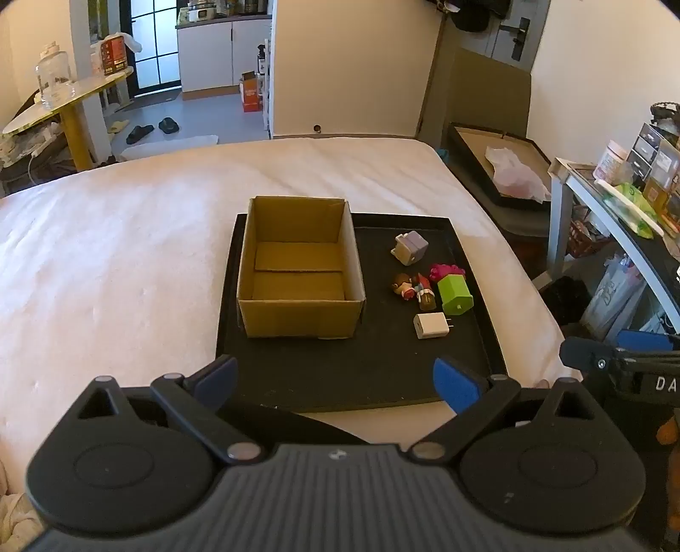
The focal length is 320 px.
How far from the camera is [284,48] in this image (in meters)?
1.32

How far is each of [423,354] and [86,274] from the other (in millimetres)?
627

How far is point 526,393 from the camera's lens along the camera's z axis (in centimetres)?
8.0

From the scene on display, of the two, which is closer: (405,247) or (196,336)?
(196,336)

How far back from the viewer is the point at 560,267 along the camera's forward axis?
2.491 feet

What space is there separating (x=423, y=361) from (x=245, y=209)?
1.479ft

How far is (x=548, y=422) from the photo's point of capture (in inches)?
2.37

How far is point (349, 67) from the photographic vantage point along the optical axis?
1.48 m

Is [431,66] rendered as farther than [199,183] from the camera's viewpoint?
Yes

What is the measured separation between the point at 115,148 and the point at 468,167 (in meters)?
2.25

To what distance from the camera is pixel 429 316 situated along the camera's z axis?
467 mm

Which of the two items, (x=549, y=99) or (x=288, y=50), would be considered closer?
(x=549, y=99)

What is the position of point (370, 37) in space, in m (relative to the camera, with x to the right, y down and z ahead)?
(0.185, -1.344, 1.342)

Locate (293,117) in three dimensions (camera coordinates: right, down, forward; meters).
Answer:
(-0.254, -0.968, 1.668)

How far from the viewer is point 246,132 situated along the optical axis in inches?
74.86

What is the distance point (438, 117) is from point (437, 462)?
6.436 feet

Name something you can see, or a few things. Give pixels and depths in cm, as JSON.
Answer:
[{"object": "lilac cube toy", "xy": [409, 247], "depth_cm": 52.4}, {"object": "bed", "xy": [106, 255], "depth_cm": 50.7}, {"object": "black tray", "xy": [383, 374], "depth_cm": 41.9}, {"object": "white charger plug", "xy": [432, 326], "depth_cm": 45.8}]

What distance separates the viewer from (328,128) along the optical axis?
5.826 ft
